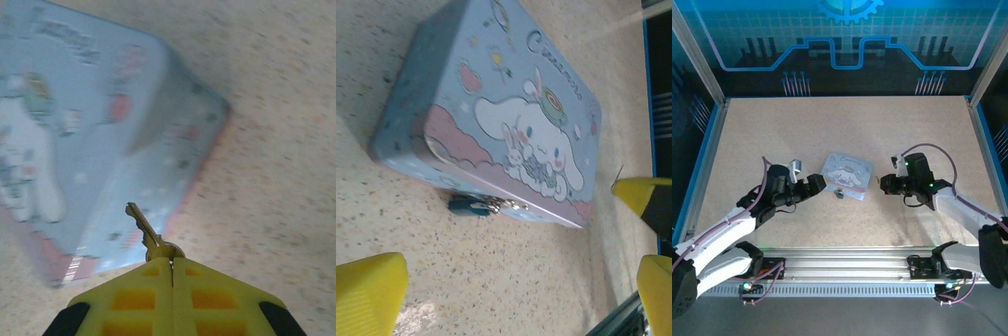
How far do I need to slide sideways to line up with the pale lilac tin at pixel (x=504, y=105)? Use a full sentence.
The left-right offset of the pale lilac tin at pixel (x=504, y=105) with respect to the end effector is 0.5 inches left.
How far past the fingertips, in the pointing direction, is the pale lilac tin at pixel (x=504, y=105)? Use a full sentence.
Ignoring sideways offset, the pale lilac tin at pixel (x=504, y=105) is ahead of the fingertips along the gripper's axis by 4.0 inches.
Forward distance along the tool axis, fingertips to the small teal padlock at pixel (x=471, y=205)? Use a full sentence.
The fingertips would draw level with the small teal padlock at pixel (x=471, y=205) after a forward move of 4.0 inches.
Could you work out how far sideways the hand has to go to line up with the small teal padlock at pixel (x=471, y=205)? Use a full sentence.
I need to move sideways to line up with the small teal padlock at pixel (x=471, y=205), and the move is 1.5 inches left.
